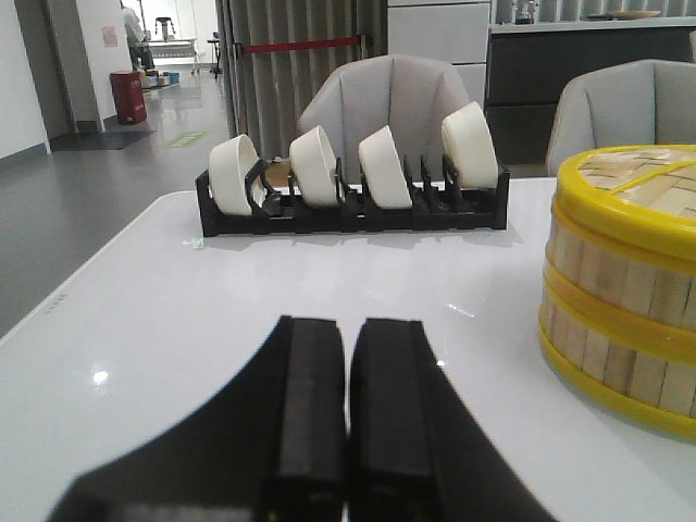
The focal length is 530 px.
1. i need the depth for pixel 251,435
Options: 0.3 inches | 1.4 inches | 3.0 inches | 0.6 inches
3.0 inches
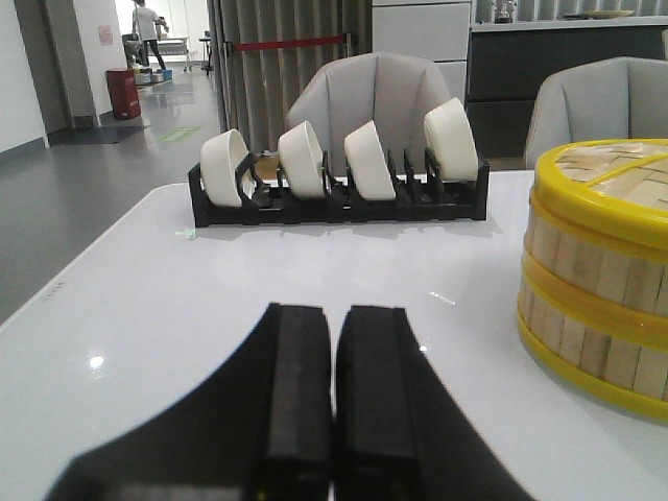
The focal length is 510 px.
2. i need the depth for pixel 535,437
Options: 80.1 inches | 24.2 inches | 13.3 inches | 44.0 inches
13.3 inches
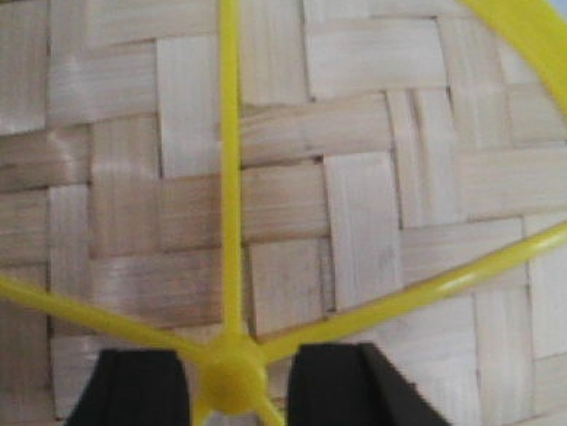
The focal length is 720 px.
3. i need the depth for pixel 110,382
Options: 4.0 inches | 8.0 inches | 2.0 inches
4.0 inches
